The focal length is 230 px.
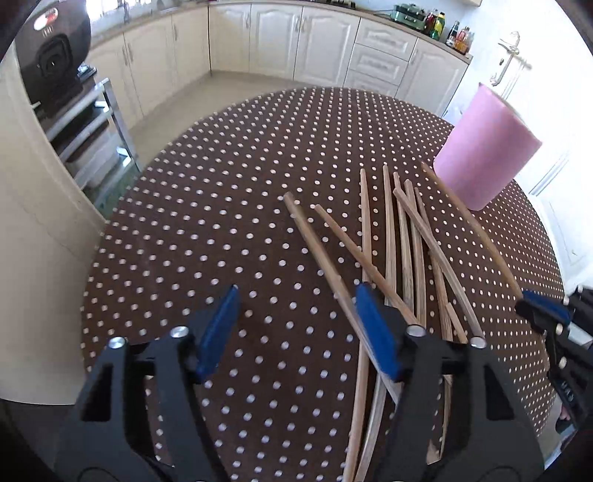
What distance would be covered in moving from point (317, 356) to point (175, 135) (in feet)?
4.706

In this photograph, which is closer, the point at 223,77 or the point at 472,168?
the point at 472,168

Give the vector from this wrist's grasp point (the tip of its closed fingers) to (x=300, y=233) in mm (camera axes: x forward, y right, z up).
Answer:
(17, 1, 32)

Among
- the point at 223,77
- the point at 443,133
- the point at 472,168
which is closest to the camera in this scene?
the point at 472,168

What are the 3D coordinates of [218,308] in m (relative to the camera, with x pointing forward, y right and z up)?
(0.088, -0.033, -0.033)

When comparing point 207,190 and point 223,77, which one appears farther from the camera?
point 223,77

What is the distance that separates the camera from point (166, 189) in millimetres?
153

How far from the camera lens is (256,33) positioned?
1.232 metres

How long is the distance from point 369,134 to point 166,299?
9.01 inches

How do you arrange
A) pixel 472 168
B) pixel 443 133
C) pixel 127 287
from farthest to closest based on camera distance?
pixel 443 133, pixel 472 168, pixel 127 287

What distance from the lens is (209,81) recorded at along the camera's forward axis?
1.550m

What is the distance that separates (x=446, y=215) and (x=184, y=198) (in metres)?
0.215

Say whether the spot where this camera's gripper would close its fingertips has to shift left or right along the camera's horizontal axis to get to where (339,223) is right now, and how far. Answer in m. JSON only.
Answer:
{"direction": "right", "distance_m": 0.028}

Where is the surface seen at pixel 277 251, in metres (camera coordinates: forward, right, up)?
(0.139, -0.013, -0.013)

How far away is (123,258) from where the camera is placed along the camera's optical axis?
121mm

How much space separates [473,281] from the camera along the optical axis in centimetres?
14.1

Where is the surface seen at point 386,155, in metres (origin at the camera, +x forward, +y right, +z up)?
(0.201, 0.084, 0.071)

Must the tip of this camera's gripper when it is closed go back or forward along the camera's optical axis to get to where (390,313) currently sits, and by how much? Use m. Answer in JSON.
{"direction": "back", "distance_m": 0.044}

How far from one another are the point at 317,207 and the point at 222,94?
1708 mm

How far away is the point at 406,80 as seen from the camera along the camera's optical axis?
123.5 cm

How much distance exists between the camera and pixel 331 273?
130mm

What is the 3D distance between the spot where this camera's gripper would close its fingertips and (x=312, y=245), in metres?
0.028

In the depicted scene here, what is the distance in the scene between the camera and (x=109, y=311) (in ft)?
0.332

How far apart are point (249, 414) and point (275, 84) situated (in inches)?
76.43

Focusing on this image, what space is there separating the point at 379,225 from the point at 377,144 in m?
0.098

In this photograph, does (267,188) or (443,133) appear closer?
(267,188)

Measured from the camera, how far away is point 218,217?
0.481ft
